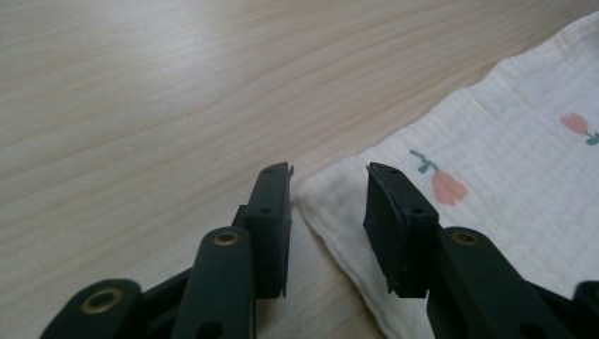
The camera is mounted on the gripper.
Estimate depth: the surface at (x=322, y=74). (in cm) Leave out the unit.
15.9
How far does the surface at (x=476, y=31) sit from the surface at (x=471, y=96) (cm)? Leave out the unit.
7.2
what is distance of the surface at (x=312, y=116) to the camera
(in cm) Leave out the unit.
14.2
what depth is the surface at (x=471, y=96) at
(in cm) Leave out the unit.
16.8
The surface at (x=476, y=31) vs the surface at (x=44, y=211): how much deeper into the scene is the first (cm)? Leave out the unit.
10.6
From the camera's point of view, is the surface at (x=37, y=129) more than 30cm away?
no
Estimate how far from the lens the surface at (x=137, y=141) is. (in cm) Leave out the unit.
12.0
